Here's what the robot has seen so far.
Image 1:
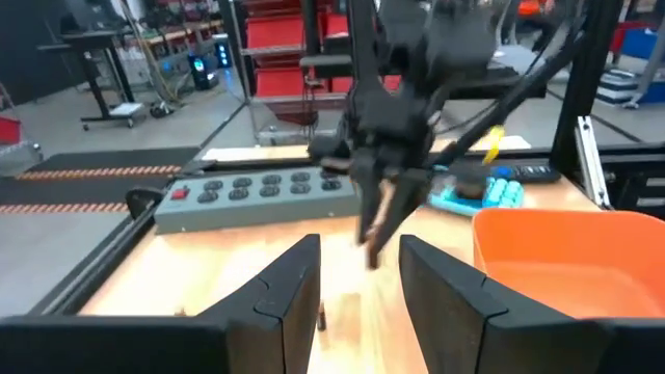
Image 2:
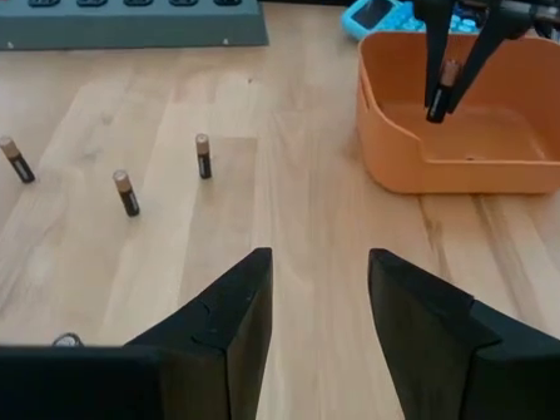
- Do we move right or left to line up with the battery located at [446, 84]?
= right
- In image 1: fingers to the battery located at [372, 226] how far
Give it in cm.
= 22.8
